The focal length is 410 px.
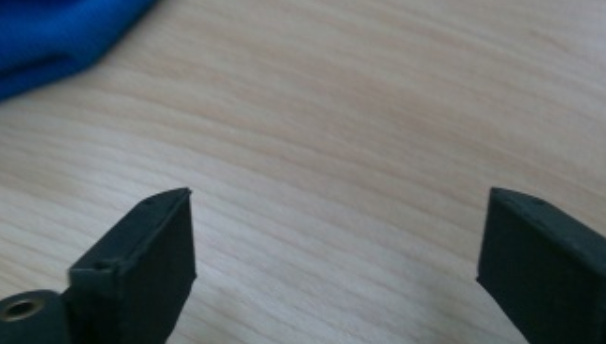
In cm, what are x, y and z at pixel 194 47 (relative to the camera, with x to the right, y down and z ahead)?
(-4.7, -5.3, 17.7)

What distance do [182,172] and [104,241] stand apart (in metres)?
0.07

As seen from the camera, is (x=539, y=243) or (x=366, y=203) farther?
(x=366, y=203)

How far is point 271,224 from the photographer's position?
0.13 m

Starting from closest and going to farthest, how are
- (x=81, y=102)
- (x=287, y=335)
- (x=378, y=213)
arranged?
(x=287, y=335) < (x=378, y=213) < (x=81, y=102)

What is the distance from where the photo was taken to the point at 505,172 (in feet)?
0.46

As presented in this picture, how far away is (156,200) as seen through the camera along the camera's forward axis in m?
0.09

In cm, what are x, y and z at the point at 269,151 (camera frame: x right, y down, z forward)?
(-1.2, -0.7, 14.6)

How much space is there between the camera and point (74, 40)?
0.16 metres

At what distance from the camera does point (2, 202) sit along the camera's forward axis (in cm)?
13.5

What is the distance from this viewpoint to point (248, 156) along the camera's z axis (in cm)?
14.5

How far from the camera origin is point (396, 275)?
4.76 inches

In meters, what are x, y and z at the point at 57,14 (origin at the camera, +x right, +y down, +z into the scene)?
(-0.097, -0.062, 0.161)

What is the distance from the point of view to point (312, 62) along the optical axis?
17.1 cm

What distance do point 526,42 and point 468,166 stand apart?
0.249 feet

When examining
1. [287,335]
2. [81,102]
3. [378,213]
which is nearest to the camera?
[287,335]

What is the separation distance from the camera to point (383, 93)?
162mm

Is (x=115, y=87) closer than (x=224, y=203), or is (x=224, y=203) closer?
(x=224, y=203)

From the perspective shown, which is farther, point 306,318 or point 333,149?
point 333,149

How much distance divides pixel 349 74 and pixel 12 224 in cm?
13.2

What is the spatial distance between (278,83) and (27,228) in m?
0.10

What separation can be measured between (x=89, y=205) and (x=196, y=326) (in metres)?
0.06
